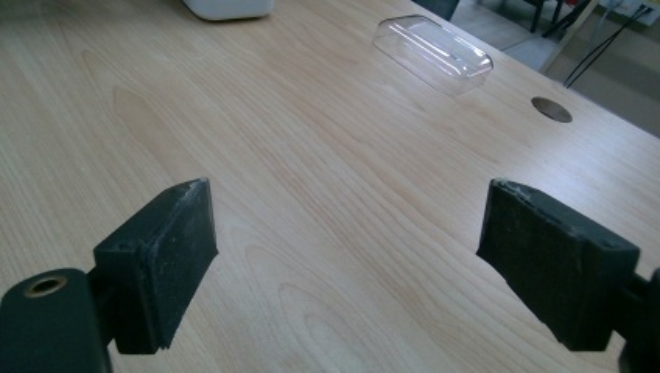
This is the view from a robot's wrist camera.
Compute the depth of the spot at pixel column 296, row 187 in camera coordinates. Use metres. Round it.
Estimated at 0.23 metres.
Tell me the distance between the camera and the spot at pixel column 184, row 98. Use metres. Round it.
0.27 metres or so.
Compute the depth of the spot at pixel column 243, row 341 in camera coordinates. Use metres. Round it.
Its depth is about 0.16 metres.
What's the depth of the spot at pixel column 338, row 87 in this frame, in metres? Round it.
The spot at pixel column 338, row 87 sits about 0.33 metres away.
